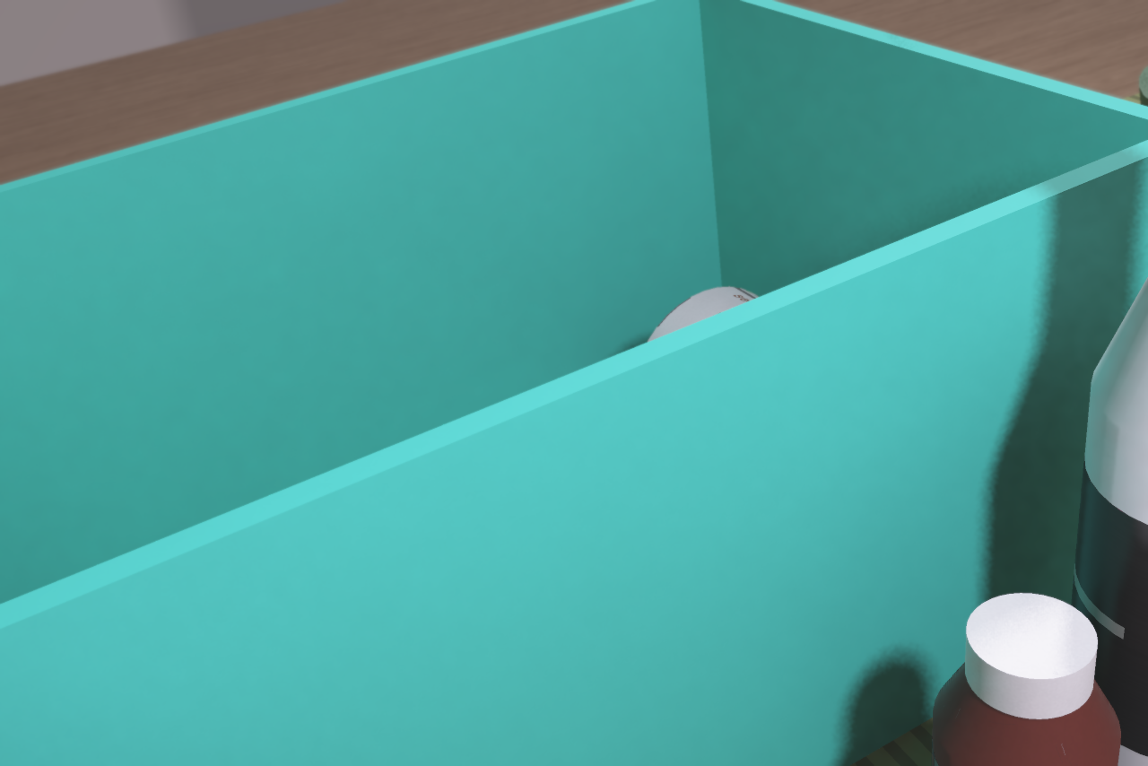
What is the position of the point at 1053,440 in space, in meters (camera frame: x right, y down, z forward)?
(0.144, 0.017, 0.394)

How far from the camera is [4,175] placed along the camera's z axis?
360.1 centimetres

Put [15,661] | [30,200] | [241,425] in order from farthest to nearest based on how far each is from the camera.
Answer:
[241,425] → [30,200] → [15,661]

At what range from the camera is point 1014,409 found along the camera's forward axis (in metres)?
0.378

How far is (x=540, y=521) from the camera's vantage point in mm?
306

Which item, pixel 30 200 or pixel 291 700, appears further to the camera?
pixel 30 200

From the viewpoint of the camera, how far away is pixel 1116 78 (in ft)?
10.340

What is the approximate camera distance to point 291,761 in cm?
29.8

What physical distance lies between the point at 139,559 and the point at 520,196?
1.078ft

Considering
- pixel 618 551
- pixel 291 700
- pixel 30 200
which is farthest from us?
pixel 30 200

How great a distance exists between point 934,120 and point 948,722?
0.227 meters

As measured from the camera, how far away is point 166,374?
516 millimetres

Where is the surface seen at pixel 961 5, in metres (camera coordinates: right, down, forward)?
(1.121, -1.090, 3.783)

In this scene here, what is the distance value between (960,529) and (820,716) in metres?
0.070

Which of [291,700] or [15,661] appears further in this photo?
[291,700]

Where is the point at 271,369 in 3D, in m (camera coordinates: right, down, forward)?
(-0.124, -0.006, 0.538)

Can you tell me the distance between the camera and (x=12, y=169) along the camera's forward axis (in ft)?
11.915

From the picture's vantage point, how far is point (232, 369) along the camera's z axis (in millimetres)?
529

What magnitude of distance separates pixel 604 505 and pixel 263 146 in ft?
0.830

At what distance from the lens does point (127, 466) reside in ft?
1.718

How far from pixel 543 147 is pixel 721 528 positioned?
0.874ft

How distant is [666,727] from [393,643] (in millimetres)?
96

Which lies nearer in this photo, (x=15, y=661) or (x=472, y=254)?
(x=15, y=661)
